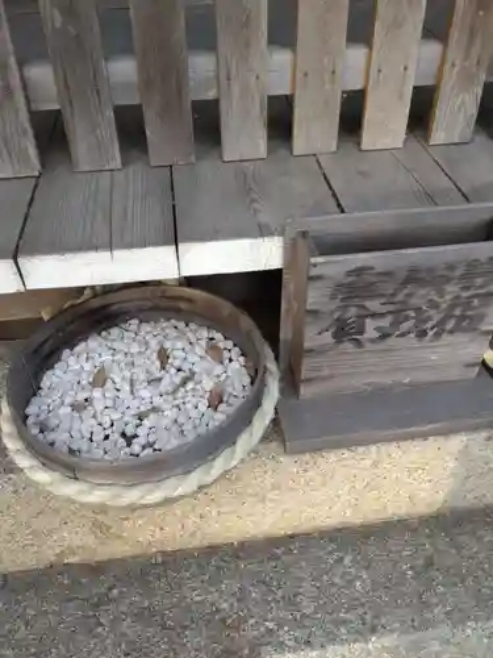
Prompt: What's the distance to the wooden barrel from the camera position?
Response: 1.50 meters

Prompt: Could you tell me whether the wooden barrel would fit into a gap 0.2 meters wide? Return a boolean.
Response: False

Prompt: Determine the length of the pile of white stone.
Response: 0.33 meters

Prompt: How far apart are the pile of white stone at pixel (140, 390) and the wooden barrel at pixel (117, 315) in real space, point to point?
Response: 0.15 meters

